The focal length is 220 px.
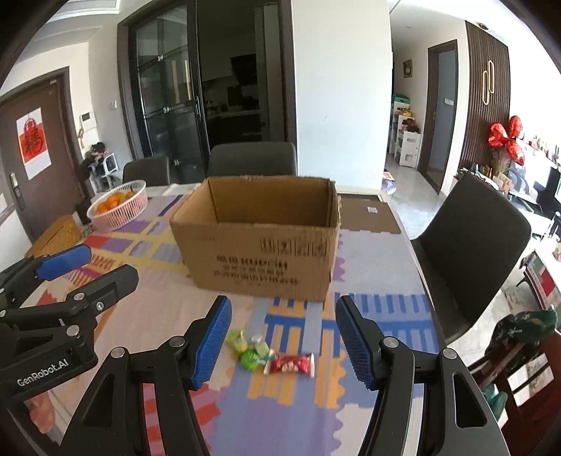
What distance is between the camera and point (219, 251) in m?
0.29

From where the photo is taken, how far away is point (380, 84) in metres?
0.96

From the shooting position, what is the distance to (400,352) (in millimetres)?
65

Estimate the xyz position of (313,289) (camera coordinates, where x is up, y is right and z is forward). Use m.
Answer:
(-0.072, 0.044, 0.315)

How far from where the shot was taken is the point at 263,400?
22.0 cm

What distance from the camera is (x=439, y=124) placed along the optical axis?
2276 mm

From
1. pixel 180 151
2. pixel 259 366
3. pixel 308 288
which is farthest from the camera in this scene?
pixel 180 151

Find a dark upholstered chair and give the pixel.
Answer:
[470,246]

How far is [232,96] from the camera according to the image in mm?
3039

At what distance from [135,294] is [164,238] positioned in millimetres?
184

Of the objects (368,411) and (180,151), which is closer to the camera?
(368,411)

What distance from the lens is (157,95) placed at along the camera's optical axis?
1.30m

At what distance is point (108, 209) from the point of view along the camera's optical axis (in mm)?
525

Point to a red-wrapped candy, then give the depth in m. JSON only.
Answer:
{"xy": [291, 365], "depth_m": 0.242}

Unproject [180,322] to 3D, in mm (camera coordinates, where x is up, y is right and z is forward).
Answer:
(-134, -172, 312)

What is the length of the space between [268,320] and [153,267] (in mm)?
289

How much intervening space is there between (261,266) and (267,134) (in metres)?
1.56

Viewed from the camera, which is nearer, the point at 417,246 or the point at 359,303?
the point at 359,303

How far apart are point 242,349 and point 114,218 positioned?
1.936ft
